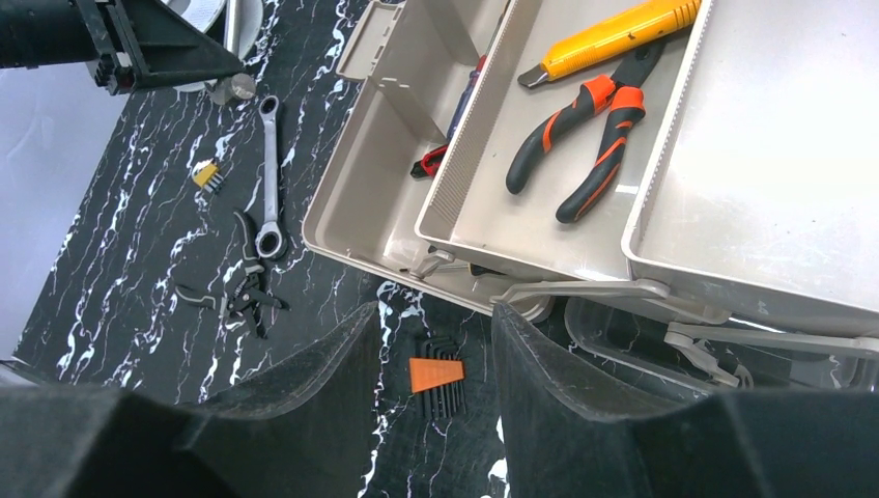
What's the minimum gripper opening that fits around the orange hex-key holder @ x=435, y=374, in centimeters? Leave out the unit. 5.0
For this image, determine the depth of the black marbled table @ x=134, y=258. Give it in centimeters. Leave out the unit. 61.1
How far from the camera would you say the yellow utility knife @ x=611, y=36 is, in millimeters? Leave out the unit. 285
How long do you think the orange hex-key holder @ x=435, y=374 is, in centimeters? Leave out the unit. 7.1
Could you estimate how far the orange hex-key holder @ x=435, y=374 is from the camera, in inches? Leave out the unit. 16.0
